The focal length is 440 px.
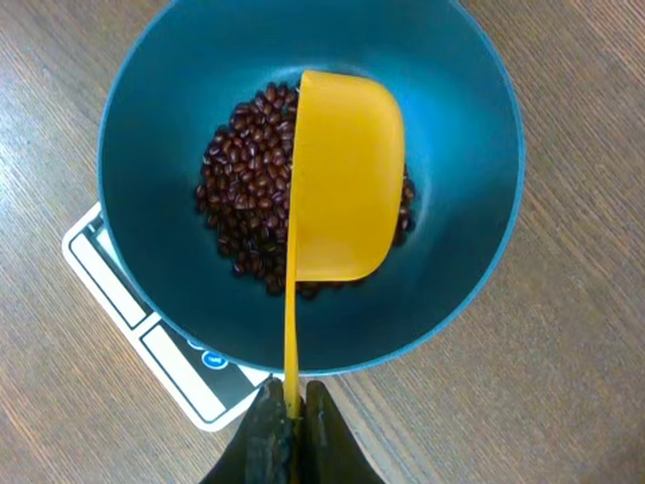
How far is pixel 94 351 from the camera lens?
0.28m

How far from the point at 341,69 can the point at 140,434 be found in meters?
0.25

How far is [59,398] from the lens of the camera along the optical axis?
0.908 ft

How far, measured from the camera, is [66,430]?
0.28 metres

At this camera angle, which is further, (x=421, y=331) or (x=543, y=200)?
(x=543, y=200)

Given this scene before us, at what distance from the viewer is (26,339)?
0.28m

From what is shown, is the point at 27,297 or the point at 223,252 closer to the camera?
the point at 223,252

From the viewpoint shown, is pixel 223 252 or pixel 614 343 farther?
pixel 614 343

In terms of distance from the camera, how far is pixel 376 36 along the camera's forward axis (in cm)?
20.2

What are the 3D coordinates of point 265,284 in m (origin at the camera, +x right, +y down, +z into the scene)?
(-0.030, 0.022, 0.229)

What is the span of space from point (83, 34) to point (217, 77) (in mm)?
136

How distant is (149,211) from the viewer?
195 millimetres

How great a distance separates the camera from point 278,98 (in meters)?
0.23

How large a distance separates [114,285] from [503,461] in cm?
25.9

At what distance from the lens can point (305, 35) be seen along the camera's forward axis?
21.1 centimetres

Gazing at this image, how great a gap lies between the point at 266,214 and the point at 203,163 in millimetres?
43

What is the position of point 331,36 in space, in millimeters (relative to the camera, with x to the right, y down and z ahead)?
(4, -99, 211)

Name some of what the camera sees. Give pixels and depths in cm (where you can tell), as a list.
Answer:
- white digital scale [122,291]
- yellow scoop [343,182]
- dark reddish-brown beans [239,188]: 22.9 cm
- teal bowl [473,128]: 19.2 cm
